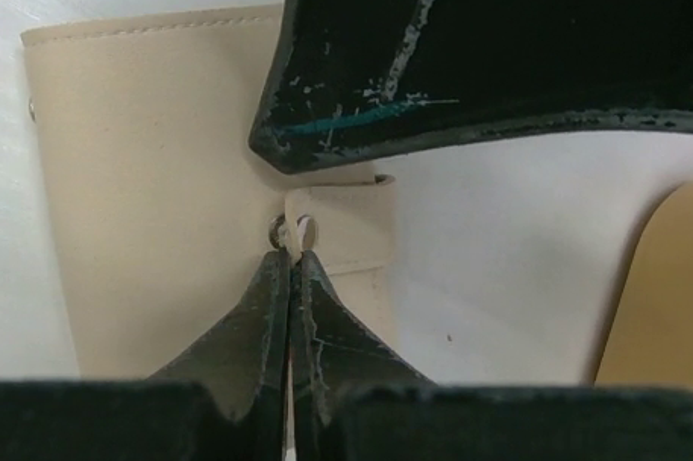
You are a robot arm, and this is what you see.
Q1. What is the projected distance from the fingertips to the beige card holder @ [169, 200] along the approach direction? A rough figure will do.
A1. 1 cm ahead.

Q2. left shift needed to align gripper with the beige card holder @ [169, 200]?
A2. Yep

